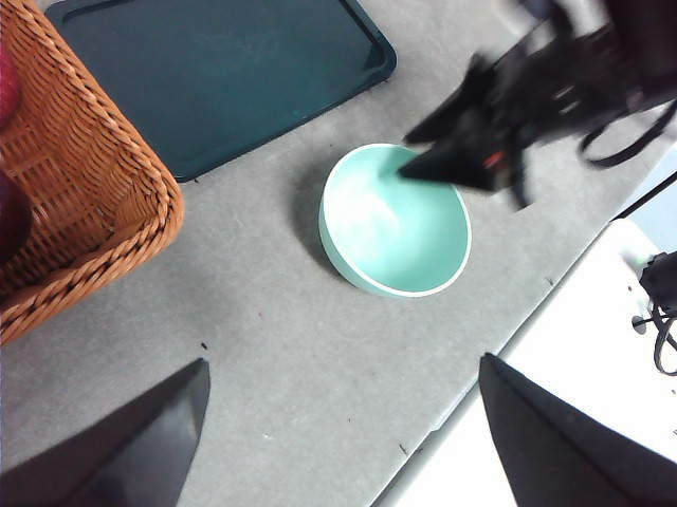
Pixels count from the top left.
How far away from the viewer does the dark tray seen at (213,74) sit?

Approximately 39.0 centimeters.

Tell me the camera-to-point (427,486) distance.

Approximately 34.3 centimeters.

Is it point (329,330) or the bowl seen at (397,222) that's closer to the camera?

Point (329,330).

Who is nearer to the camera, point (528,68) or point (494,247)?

Point (528,68).

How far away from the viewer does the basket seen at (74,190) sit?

Approximately 31.5 centimeters.

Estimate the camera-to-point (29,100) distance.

Approximately 30.7 centimeters.

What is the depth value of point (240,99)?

Approximately 39.2 centimeters.

